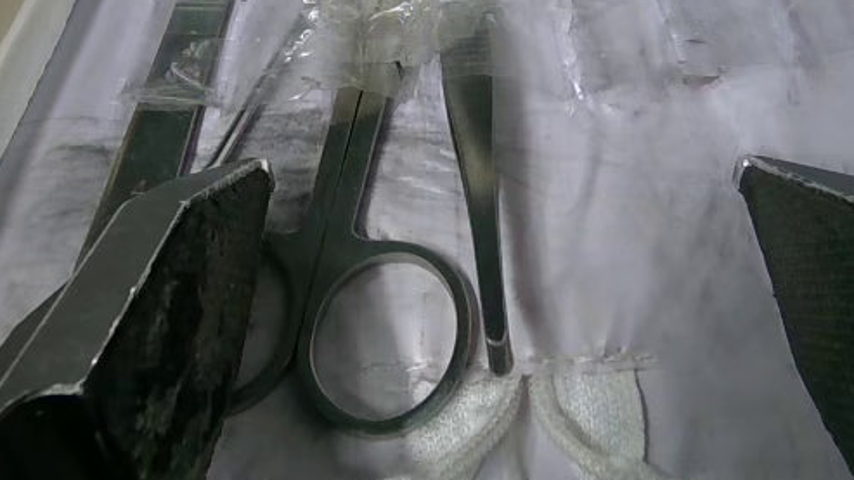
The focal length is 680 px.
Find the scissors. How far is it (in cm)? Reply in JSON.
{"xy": [319, 257], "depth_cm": 9.1}
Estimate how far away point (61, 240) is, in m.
0.09
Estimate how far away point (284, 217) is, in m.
0.10
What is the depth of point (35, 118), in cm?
10.4
